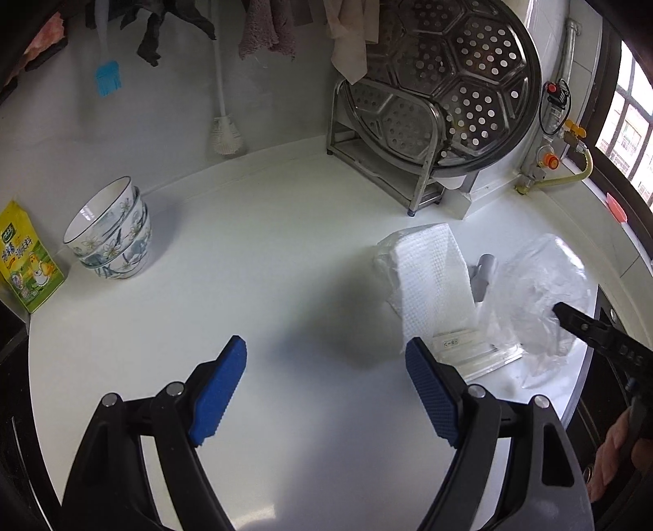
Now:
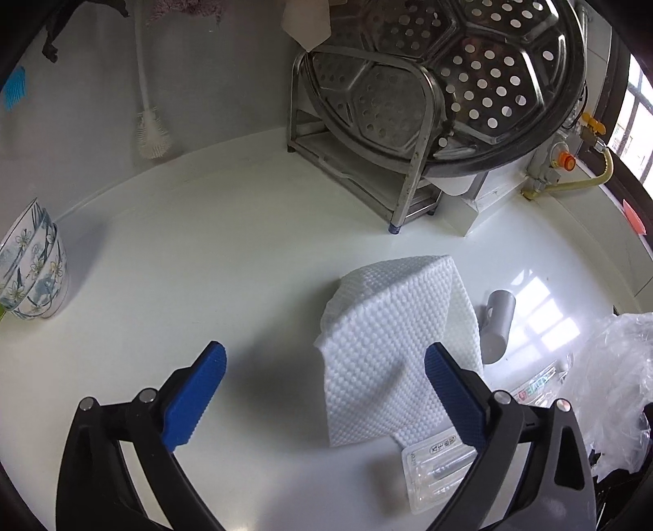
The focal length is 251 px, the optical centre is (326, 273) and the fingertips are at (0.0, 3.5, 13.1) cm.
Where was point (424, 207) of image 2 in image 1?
[432, 198]
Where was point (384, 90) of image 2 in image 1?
[404, 116]
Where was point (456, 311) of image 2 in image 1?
[452, 258]
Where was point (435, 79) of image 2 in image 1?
[439, 110]
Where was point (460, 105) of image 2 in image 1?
[455, 129]
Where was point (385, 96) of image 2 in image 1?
[405, 120]
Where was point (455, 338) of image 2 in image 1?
[451, 276]
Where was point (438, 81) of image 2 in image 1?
[442, 112]
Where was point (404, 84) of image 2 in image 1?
[418, 113]
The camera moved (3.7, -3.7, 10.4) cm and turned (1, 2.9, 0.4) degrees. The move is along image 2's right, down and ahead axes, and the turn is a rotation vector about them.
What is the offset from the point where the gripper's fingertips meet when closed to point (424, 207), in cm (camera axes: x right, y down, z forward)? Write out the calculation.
Match in image 1: (432, 198)
Lens distortion: small
Corrected for the turn = (432, 198) rotated by (-1, -2.9, -0.4) degrees = (416, 203)
Disparity in x = 416 - 424 = -8 px, too small to triangulate
Estimated depth ≈ 25.7 cm
Right of the camera ≈ 10.9 cm
Down from the camera ≈ -7.4 cm
Offset = (right, down, depth) - fingertips = (10.9, -7.4, 25.7) - (0.0, 3.5, 13.1) = (10.9, -10.9, 12.6) cm
Between the fingers? no
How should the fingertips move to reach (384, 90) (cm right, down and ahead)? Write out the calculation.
Match in image 1: (404, 116)
Lens distortion: large, but it mostly cancels out here
Corrected for the turn = (404, 116) rotated by (-1, -2.9, -0.4) degrees = (388, 124)
Disparity in y = 124 - 90 = 34 px
Pixels from centre = 124 - 273 = -149 px
Depth = (focal length * move down - pixels from centre * move ahead) / disparity = (251 * (-3.7) - (-149) * 10.4) / 34 = (-928.7 - (-1549.6)) / 34 = 620.9 / 34 = 18.3 cm
Right of the camera ≈ 5.4 cm
Down from the camera ≈ -17.0 cm
Offset = (right, down, depth) - fingertips = (5.4, -17.0, 18.3) - (0.0, 3.5, 13.1) = (5.4, -20.5, 5.2) cm
Between the fingers? no
